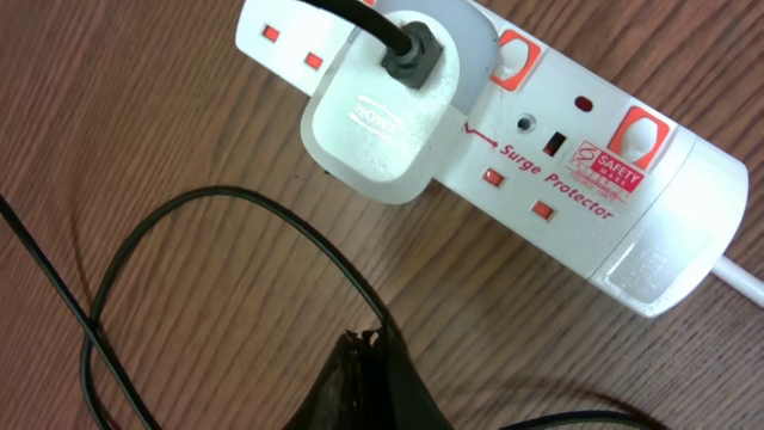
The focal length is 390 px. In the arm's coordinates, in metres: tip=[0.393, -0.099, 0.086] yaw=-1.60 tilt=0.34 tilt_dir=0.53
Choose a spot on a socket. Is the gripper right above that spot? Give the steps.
Socket: pixel (573, 179)
Where the gripper would land: (414, 258)
Error right in the picture ≈ 0.061 m
Error up in the picture ≈ 0.041 m
Picture right, in the arm's axes = (cos(yaw), sin(yaw)) = (cos(-1.60), sin(-1.60)) = (-0.029, -1.000)
Picture up, in the arm's axes = (-sin(yaw), cos(yaw)) = (1.000, -0.029)
Move = error right · picture right + error up · picture up = 0.061 · (-0.029, -1.000) + 0.041 · (1.000, -0.029) = (0.039, -0.062) m
Goal = tip + move = (0.393, -0.099) + (0.039, -0.062) = (0.432, -0.161) m
Length of the move = √(0.039² + (-0.062)²) = 0.073 m
Lined up (within 0.02 m)? 0.073 ≥ 0.02, so no
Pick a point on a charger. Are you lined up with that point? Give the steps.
Charger: pixel (382, 120)
Where the gripper would land: (414, 258)
Error right in the picture ≈ -0.006 m
Error up in the picture ≈ 0.060 m
Picture right, in the arm's axes = (cos(yaw), sin(yaw)) = (cos(-1.60), sin(-1.60)) = (-0.029, -1.000)
Picture up, in the arm's axes = (-sin(yaw), cos(yaw)) = (1.000, -0.029)
Move = error right · picture right + error up · picture up = -0.006 · (-0.029, -1.000) + 0.060 · (1.000, -0.029) = (0.060, 0.004) m
Goal = tip + move = (0.393, -0.099) + (0.060, 0.004) = (0.453, -0.095) m
Length of the move = √(0.060² + 0.004²) = 0.060 m
Lined up (within 0.02 m)? 0.060 ≥ 0.02, so no
